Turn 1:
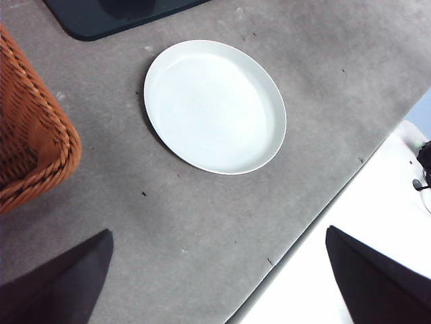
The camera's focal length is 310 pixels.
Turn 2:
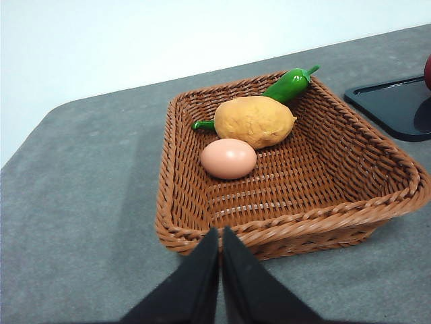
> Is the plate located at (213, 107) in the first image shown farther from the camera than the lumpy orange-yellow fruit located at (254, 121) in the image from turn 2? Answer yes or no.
yes
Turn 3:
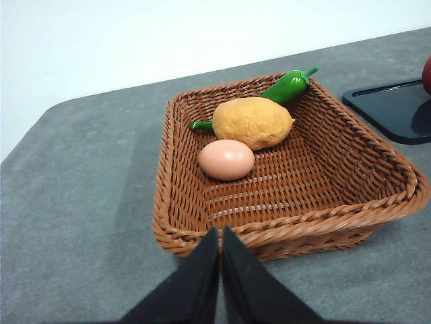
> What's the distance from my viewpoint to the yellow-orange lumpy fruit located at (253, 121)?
339 millimeters
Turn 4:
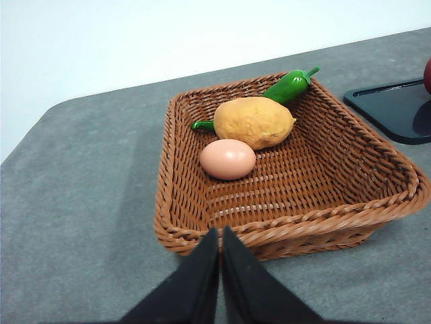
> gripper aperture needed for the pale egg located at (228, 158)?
59 millimeters
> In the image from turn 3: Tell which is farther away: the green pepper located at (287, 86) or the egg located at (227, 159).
the green pepper
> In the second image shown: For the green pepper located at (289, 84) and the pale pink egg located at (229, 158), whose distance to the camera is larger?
the green pepper
